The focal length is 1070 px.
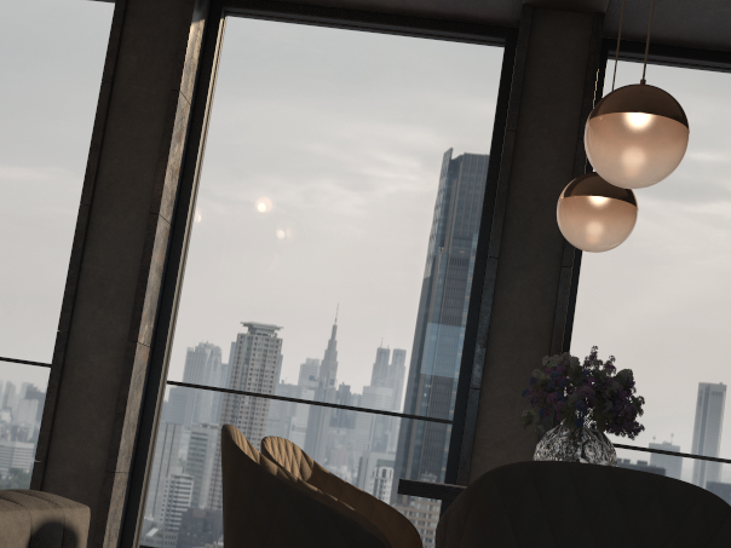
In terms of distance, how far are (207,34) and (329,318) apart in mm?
1551

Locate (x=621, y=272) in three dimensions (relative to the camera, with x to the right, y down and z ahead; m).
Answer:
(1.22, 0.00, 5.08)

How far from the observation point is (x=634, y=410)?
2650 mm

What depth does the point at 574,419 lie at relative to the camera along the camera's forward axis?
2.63 meters

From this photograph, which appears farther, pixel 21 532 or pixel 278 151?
pixel 278 151

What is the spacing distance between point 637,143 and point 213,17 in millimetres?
3476

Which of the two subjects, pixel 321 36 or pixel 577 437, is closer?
pixel 577 437

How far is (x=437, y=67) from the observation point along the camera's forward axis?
5.35 meters

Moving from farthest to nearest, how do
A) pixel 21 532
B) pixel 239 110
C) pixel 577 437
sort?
pixel 239 110 → pixel 577 437 → pixel 21 532

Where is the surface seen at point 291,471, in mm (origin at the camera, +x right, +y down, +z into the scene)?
(-222, 586, 3147)

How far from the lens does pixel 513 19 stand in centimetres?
524

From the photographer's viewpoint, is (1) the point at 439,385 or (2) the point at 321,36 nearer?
(1) the point at 439,385

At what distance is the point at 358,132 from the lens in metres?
5.32

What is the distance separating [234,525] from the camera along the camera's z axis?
225cm

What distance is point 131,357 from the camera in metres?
4.89

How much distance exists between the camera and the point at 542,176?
4.93 meters

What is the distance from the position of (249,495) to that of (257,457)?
1.31 ft

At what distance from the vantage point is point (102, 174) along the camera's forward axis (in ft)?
16.8

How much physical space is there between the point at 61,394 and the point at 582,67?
2.84 m

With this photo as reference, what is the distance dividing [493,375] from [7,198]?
2.57 metres

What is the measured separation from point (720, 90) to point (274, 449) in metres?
3.25

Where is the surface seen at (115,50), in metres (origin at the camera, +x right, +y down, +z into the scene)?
(-1.18, -1.05, 5.19)

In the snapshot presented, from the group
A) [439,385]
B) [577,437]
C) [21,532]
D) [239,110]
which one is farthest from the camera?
[239,110]
